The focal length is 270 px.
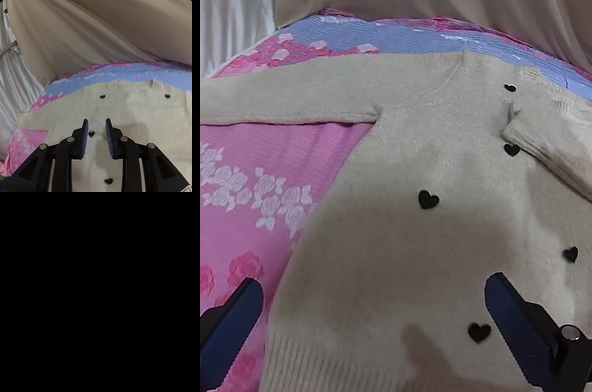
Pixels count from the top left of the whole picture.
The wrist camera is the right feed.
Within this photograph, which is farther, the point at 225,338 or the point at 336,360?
the point at 336,360

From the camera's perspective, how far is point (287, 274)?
0.199 meters

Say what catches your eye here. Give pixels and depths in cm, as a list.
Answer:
- pink flowered bedsheet [209, 194]: 25.9 cm
- cream sweater [417, 246]: 22.7 cm

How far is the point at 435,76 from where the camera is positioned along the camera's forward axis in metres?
0.365

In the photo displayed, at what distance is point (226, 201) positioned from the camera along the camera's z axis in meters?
0.255

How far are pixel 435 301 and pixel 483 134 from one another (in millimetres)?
201

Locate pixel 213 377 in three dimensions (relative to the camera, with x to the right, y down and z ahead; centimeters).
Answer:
(-5.5, 5.7, 5.6)

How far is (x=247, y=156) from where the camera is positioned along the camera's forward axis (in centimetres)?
29.0

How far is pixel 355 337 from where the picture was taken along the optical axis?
0.183m

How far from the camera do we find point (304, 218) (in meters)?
0.248

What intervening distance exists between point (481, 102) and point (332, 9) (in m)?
0.502

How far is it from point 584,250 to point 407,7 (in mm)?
604

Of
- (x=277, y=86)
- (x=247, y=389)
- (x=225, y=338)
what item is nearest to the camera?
(x=225, y=338)

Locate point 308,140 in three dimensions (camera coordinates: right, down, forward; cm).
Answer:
(-10.1, -6.6, 30.4)

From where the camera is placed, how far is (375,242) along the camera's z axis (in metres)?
0.225

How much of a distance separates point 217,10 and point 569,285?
0.679m

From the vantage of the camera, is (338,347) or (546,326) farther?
(338,347)

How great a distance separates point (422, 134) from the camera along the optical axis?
29.5 centimetres
